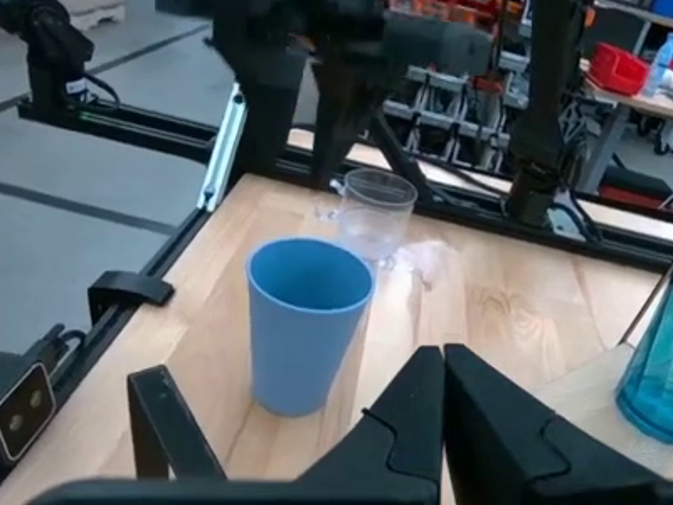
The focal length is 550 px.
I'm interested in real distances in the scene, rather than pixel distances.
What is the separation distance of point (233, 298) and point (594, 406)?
11.96 inches

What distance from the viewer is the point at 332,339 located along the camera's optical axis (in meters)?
0.336

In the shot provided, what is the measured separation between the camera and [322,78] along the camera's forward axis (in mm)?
276

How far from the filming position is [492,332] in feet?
1.644

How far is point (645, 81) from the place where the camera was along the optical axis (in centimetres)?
199.5

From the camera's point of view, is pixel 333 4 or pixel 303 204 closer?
pixel 333 4

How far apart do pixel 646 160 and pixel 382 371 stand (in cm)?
395.9

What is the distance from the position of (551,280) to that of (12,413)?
516 millimetres

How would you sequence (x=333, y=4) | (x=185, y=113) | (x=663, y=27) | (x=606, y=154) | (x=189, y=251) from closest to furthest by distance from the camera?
(x=333, y=4) → (x=189, y=251) → (x=606, y=154) → (x=185, y=113) → (x=663, y=27)

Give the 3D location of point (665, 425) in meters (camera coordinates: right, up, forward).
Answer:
(0.229, -0.120, 0.354)

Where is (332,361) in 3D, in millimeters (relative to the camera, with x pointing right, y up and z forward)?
(-2, -71, 355)

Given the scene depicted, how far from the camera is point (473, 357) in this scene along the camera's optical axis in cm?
9.4

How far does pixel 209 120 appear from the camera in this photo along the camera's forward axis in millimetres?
2963

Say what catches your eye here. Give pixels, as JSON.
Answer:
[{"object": "tiny clear glass", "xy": [381, 196]}]

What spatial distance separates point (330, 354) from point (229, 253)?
0.223m

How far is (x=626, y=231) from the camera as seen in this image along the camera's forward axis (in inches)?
27.64

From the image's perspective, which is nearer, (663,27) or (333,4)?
(333,4)

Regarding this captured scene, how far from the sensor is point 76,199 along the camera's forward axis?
212.8cm
